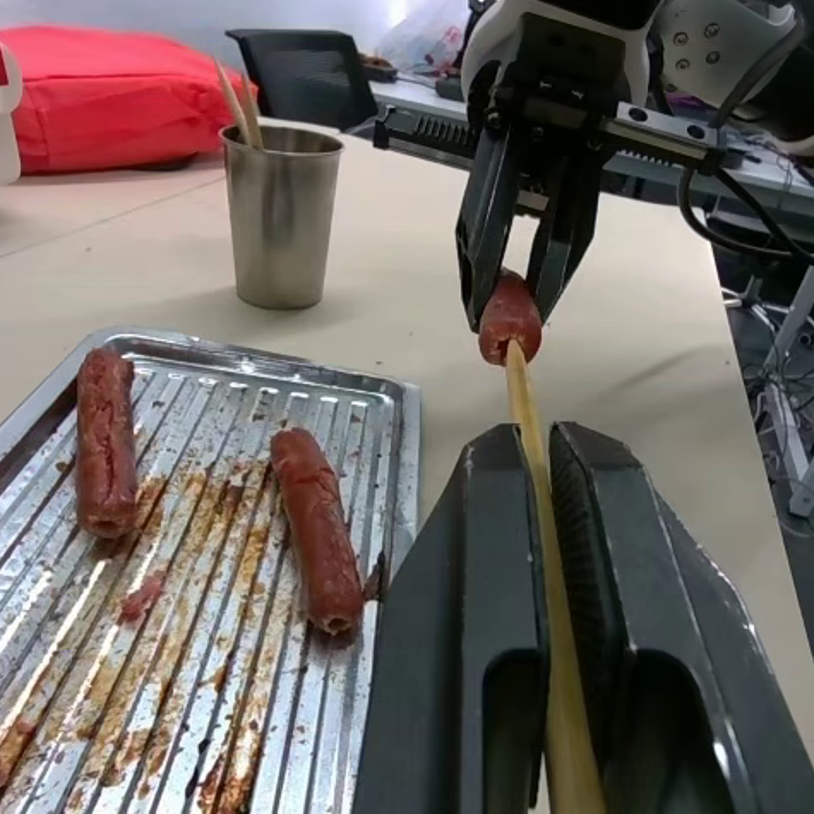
- If I poke the cup on its right side, will it slide toward the centre of the photo? Return JSON.
- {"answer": "no"}
- If this image were split down the middle into two tiles, which tile would hold the cup, left or right? Return JSON.
- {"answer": "left"}
